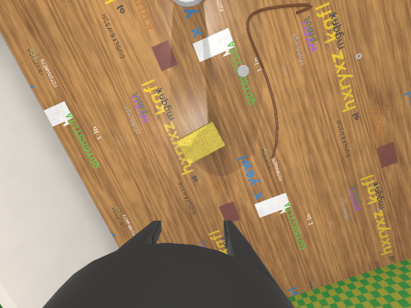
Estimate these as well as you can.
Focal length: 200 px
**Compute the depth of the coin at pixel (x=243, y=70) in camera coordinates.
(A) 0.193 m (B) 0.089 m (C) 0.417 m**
C

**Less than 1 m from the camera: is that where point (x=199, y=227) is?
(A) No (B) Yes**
B

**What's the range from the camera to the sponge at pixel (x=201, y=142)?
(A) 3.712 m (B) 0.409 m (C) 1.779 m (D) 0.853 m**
B

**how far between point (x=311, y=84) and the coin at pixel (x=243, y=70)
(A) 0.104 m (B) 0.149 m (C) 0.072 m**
B

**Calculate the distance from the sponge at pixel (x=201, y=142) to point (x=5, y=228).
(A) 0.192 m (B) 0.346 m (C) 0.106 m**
B

